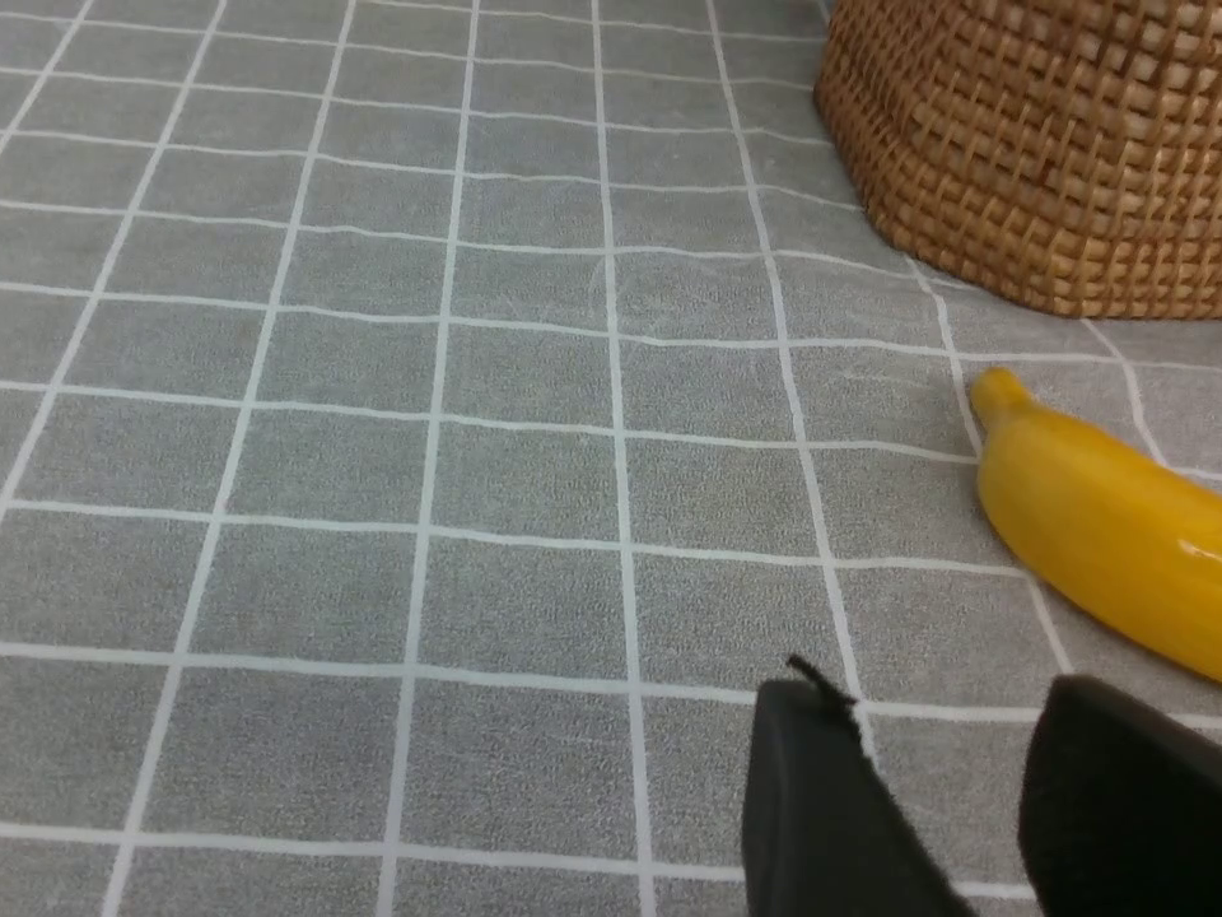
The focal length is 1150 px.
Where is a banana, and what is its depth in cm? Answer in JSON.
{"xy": [1130, 549], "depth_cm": 24.2}
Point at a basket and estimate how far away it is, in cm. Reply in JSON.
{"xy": [1067, 153], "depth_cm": 31.1}
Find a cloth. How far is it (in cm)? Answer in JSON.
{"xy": [303, 447], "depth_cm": 27.7}
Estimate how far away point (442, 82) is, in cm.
41.4
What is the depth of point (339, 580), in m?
0.250
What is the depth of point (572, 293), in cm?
33.0
